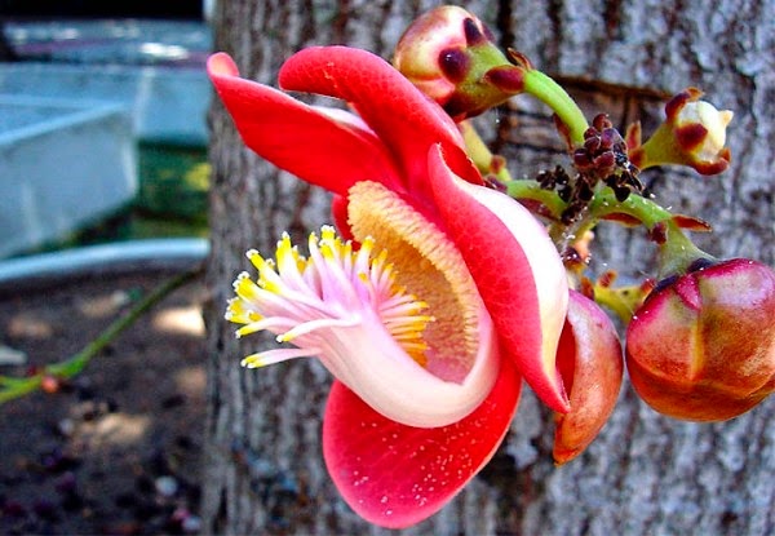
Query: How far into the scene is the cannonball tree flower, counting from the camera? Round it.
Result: 30 centimeters.
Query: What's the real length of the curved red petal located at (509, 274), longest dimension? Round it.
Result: 6 centimeters.
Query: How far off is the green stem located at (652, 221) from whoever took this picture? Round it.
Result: 29 centimeters.
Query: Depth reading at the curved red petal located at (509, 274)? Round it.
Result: 26 centimeters.
